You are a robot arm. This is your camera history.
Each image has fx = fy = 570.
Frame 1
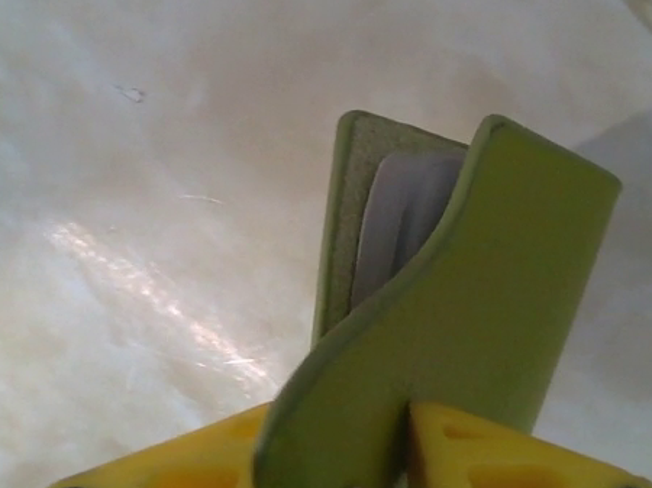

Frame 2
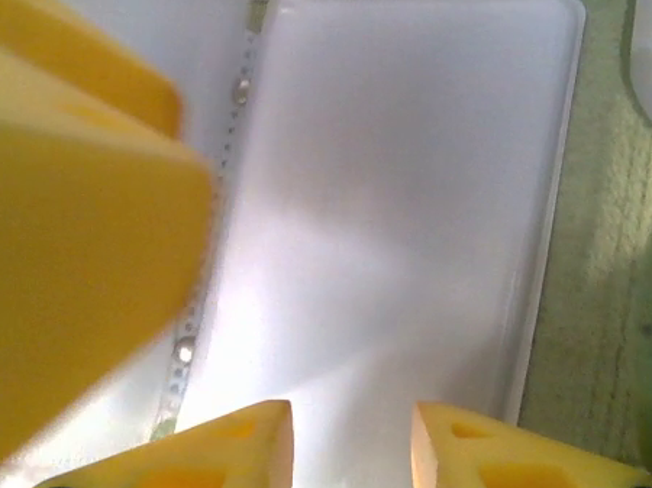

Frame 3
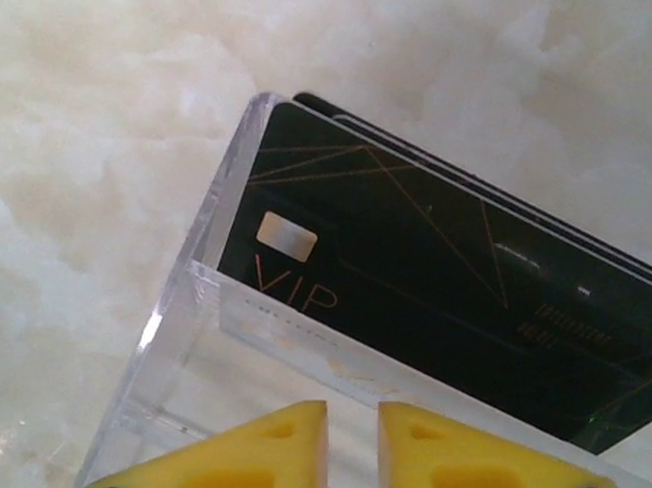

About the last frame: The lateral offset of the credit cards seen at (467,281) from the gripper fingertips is 2 cm to the right.
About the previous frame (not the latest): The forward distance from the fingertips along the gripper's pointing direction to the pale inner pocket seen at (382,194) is 3 cm.
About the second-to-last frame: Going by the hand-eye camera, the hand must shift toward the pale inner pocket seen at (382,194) up.
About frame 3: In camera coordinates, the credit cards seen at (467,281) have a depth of 10 cm.
